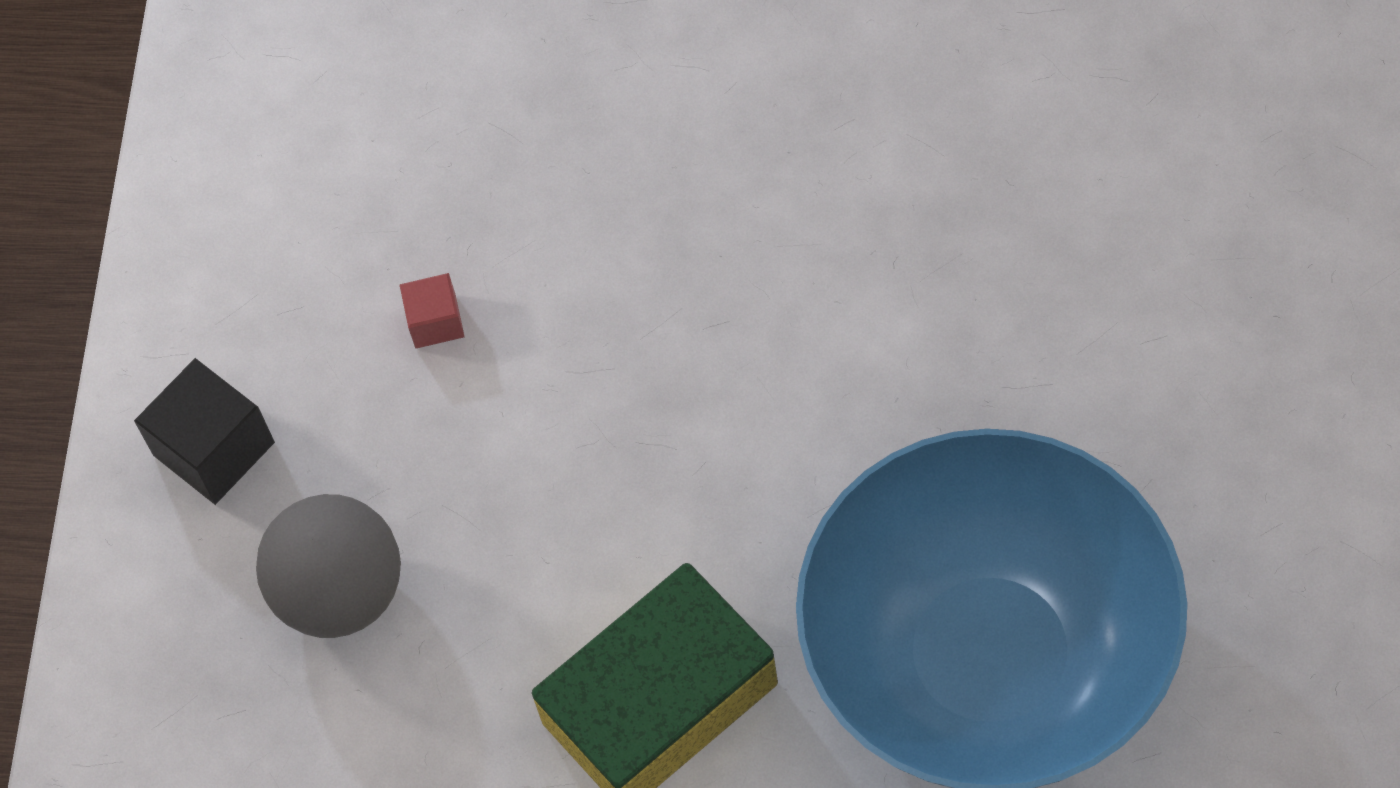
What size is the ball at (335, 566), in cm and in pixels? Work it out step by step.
True size ≈ 6.6 cm
Edge pixels: (256, 566), (400, 566)
Size in pixels = 400 - 256 = 144 px
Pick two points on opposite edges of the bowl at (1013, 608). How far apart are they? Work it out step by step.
True size ≈ 17.3 cm
Edge pixels: (796, 608), (1186, 608)
Size in pixels = 1186 - 796 = 390 px
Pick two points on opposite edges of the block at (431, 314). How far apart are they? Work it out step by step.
True size ≈ 3.2 cm
Edge pixels: (424, 279), (438, 342)
Size in pixels = √((438 - 424)² + (342 - 279)²) = 65 px
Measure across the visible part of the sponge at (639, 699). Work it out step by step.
True size ≈ 9.8 cm
Edge pixels: (573, 756), (739, 615)
Size in pixels = √((739 - 573)² + (756 - 615)²) = 218 px
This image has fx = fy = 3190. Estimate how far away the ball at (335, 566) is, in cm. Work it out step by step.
Depth = focal length · true size / size in pixels = 3190 · 6.6 / 144 = 146.2 cm
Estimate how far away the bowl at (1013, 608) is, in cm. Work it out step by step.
Depth = focal length · true size / size in pixels = 3190 · 17.3 / 390 = 141.5 cm
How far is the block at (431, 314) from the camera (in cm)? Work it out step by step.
Depth = focal length · true size / size in pixels = 3190 · 3.2 / 65 = 157.0 cm
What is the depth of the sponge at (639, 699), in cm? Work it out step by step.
Depth = focal length · true size / size in pixels = 3190 · 9.8 / 218 = 143.4 cm
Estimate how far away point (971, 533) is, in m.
1.486
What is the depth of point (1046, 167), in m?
1.581
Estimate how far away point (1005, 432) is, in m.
1.457
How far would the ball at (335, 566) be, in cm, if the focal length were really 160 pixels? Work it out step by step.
Depth = focal length · true size / size in pixels = 160 · 6.6 / 144 = 7.3 cm
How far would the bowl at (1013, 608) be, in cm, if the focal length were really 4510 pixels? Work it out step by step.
Depth = focal length · true size / size in pixels = 4510 · 17.3 / 390 = 200.1 cm
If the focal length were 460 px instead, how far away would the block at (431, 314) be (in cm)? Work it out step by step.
Depth = focal length · true size / size in pixels = 460 · 3.2 / 65 = 22.6 cm
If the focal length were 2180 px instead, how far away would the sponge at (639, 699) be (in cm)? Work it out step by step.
Depth = focal length · true size / size in pixels = 2180 · 9.8 / 218 = 98.0 cm
